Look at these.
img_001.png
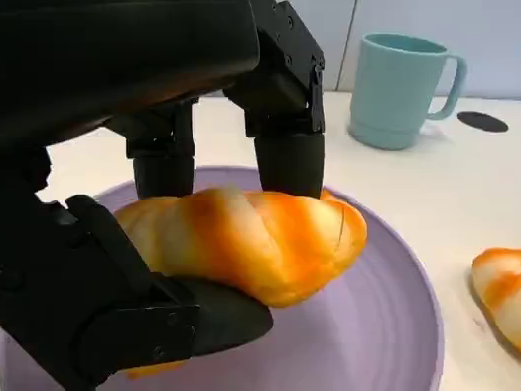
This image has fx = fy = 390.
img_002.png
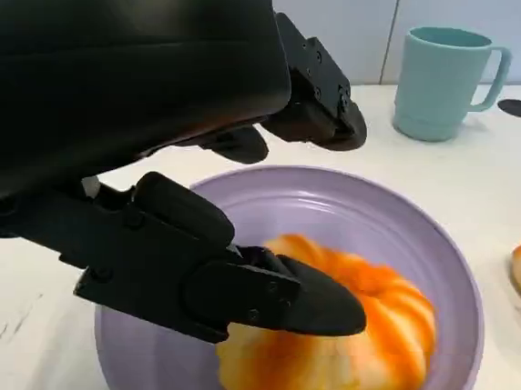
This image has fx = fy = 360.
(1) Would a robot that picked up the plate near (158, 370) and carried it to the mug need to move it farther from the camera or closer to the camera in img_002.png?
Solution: farther
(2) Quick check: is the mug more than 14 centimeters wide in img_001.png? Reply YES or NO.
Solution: NO
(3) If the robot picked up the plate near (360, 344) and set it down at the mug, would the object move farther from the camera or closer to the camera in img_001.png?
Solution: farther
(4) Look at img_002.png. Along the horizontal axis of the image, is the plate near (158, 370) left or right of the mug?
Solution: left
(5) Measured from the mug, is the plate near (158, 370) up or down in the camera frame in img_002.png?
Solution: down
